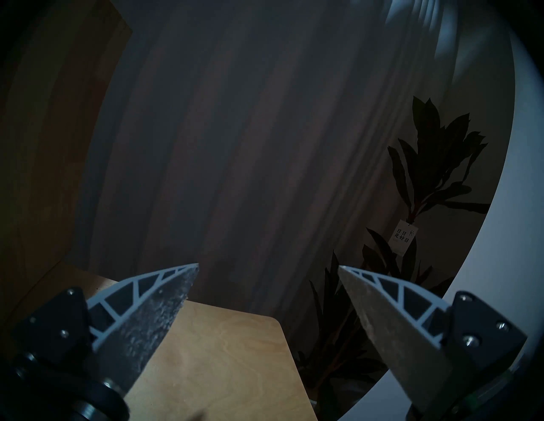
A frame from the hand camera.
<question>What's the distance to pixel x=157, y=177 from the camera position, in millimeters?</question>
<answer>772 millimeters</answer>
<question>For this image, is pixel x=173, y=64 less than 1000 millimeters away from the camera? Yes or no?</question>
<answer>yes</answer>
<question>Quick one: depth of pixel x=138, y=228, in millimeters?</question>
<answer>797 millimeters</answer>
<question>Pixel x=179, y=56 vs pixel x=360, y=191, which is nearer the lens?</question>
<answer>pixel x=179, y=56</answer>
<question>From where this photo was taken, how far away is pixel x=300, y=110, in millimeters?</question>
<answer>835 millimeters</answer>
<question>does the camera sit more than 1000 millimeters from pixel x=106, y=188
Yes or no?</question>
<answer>no</answer>
